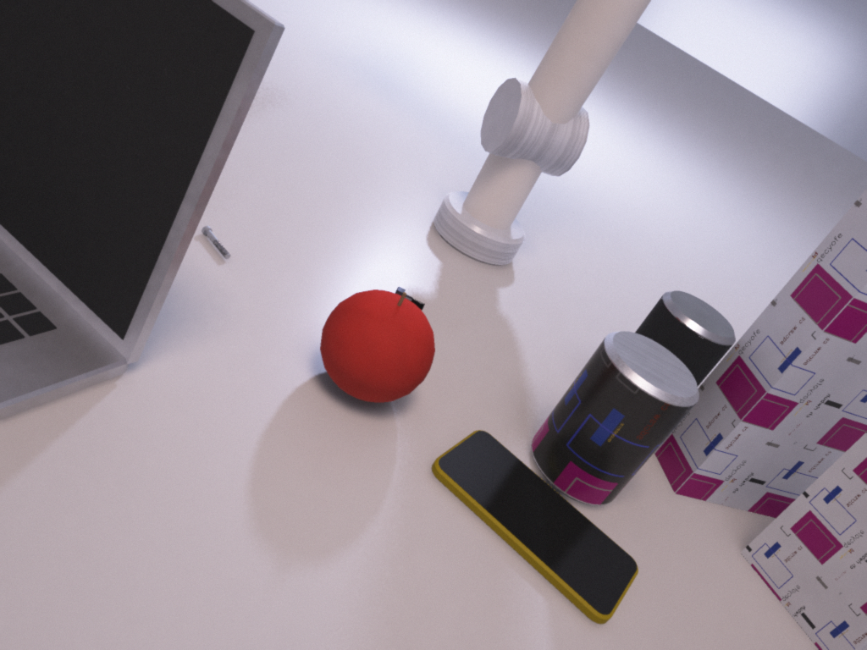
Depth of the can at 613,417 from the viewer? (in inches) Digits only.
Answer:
18.9
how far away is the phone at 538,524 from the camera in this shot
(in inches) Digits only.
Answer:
18.5
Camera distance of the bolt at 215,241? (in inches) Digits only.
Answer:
22.5
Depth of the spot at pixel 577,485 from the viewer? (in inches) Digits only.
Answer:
20.0
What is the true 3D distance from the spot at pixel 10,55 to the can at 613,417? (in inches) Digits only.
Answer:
17.0
